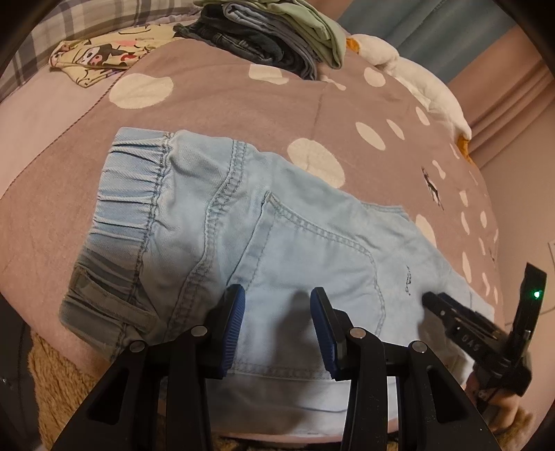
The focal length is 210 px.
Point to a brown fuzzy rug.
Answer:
(62, 389)

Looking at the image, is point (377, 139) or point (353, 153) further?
point (377, 139)

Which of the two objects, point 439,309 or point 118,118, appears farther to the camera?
point 439,309

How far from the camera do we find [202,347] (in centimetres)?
6.9

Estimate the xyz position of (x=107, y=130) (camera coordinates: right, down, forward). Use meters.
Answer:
(-0.138, -0.087, 0.116)

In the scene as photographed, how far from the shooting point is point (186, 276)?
9.5cm

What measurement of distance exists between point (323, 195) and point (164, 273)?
116mm

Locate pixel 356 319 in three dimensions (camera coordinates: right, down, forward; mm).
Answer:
(54, 55, 131)

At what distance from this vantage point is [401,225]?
204 mm

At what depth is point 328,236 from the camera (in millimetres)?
146

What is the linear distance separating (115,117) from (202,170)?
0.407ft

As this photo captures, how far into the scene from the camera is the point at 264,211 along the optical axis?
0.127 meters

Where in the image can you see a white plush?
[416,76]

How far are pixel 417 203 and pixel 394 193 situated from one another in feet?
0.230

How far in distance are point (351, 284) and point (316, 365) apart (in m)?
0.060

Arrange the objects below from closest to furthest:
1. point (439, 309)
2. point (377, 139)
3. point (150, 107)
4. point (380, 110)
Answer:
1. point (150, 107)
2. point (439, 309)
3. point (377, 139)
4. point (380, 110)

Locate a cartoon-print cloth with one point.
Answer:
(101, 56)

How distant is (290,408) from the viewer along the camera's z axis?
9.2 centimetres

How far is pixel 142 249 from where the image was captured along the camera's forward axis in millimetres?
83

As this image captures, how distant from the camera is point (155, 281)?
86 mm
